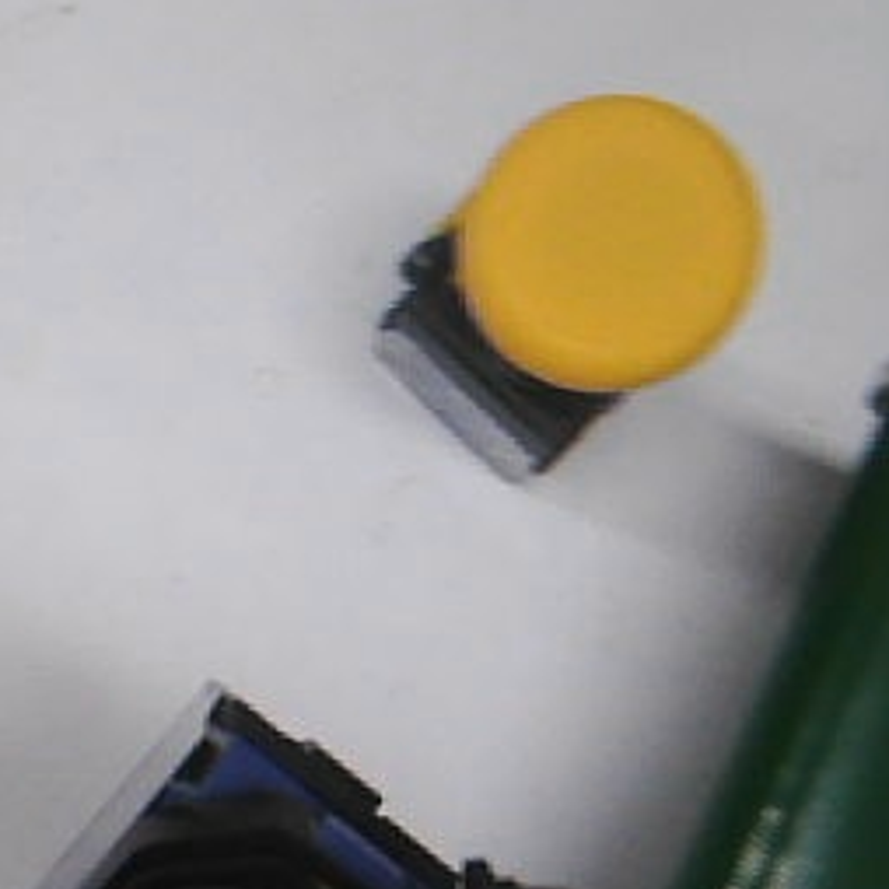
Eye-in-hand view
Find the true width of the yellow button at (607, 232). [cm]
approx. 3.9 cm
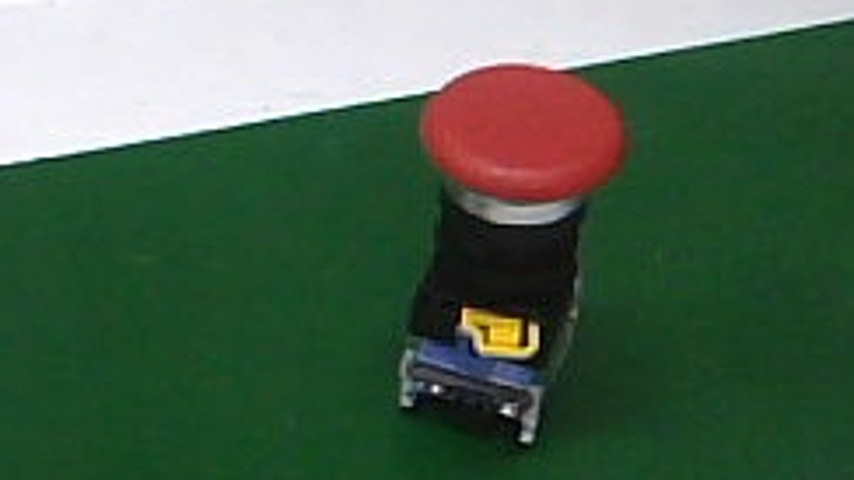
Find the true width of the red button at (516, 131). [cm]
approx. 3.6 cm
